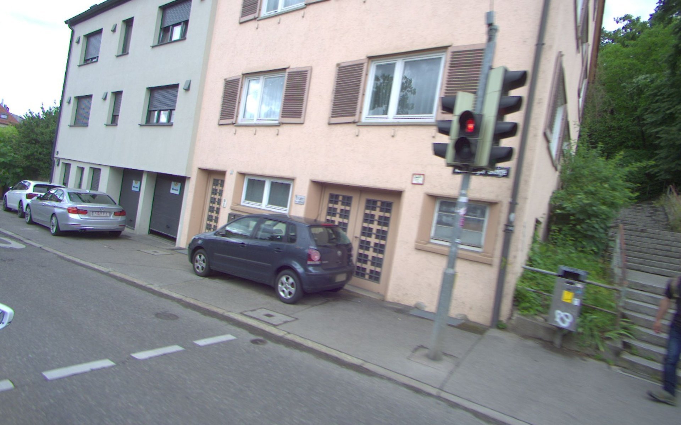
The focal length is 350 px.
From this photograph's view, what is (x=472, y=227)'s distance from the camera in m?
6.34

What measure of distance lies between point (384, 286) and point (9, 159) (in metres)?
21.6

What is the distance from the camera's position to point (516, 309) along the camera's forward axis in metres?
5.75

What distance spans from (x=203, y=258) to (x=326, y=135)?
12.5 ft

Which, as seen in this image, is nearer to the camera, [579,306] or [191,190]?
[579,306]

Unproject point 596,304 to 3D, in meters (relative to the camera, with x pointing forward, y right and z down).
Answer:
(5.14, 3.73, 1.17)

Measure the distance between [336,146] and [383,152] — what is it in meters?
1.28

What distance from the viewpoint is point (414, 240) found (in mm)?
6777

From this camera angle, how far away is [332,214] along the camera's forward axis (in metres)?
8.33

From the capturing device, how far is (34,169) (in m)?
20.8

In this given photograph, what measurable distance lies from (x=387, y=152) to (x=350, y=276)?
257 cm

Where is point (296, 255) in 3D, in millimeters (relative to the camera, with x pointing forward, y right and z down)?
(6069, -796, 561)

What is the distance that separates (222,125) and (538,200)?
860cm

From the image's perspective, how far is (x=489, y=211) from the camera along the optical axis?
6186 mm

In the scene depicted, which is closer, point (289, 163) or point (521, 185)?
point (521, 185)

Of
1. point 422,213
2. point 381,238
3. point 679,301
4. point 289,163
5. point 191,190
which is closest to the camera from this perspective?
point 679,301

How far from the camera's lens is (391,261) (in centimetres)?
711

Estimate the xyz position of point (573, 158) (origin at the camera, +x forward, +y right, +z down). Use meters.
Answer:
(9.96, 6.60, -1.75)

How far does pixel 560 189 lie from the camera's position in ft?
31.1

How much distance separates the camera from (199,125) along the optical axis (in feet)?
36.5

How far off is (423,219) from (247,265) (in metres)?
3.47

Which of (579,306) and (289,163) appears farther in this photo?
(289,163)

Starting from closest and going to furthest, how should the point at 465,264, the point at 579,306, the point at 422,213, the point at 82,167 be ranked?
the point at 579,306
the point at 465,264
the point at 422,213
the point at 82,167
